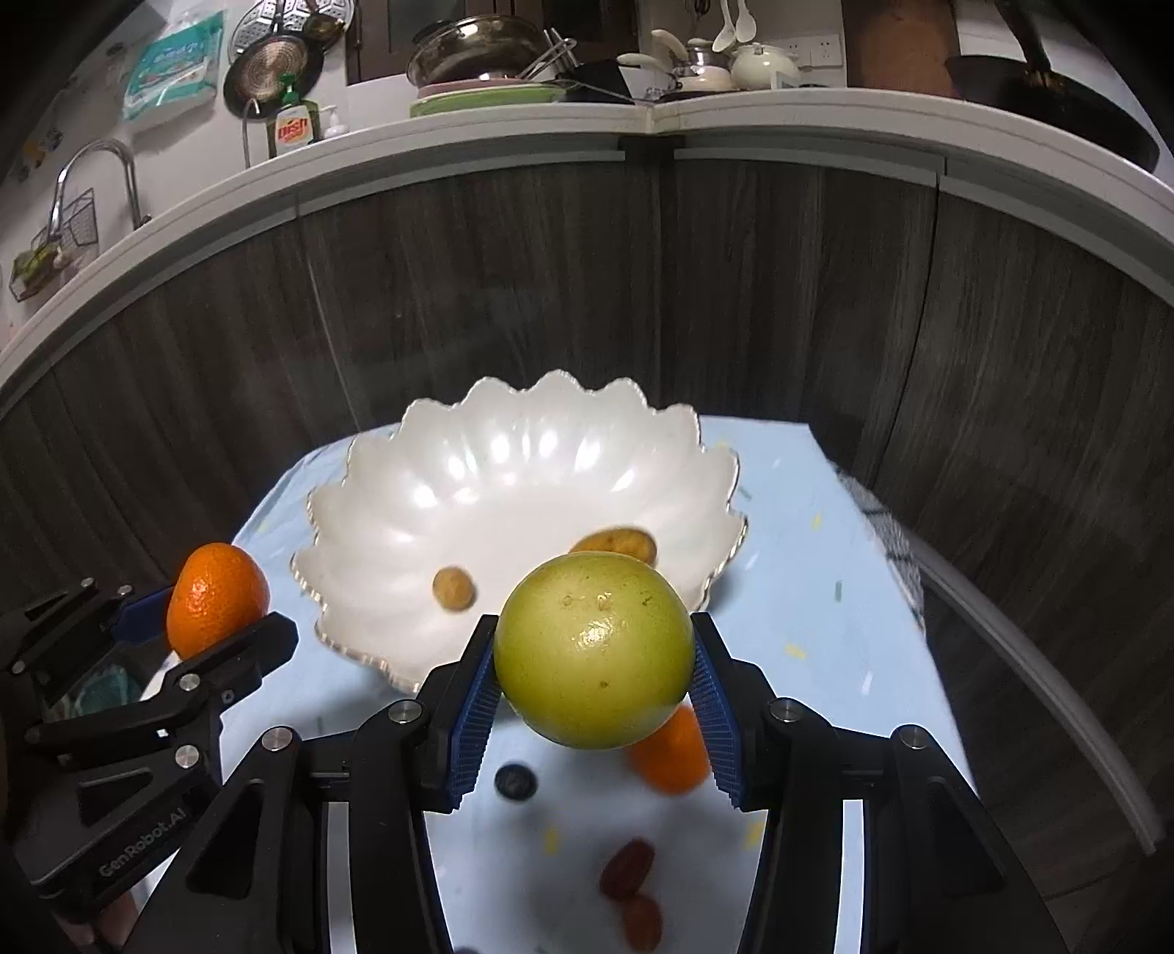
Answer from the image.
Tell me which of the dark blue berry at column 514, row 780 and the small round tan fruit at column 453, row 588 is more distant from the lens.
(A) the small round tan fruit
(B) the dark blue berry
A
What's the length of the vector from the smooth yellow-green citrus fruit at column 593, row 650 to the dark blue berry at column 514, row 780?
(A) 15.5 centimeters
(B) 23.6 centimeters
A
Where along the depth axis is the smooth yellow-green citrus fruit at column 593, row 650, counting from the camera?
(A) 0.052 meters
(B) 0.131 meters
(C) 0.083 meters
C
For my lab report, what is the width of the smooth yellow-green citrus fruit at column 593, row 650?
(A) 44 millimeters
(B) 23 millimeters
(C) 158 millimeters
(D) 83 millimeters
A
